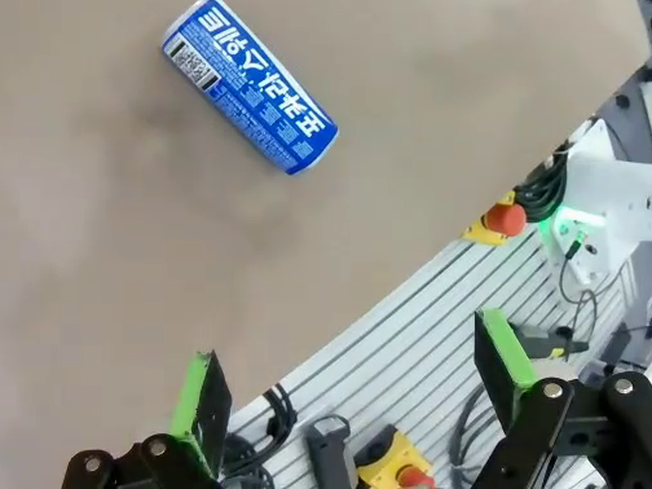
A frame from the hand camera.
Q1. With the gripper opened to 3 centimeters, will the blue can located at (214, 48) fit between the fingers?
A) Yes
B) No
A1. B

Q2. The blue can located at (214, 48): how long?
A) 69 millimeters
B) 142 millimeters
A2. B

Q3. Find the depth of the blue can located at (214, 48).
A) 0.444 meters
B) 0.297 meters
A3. B

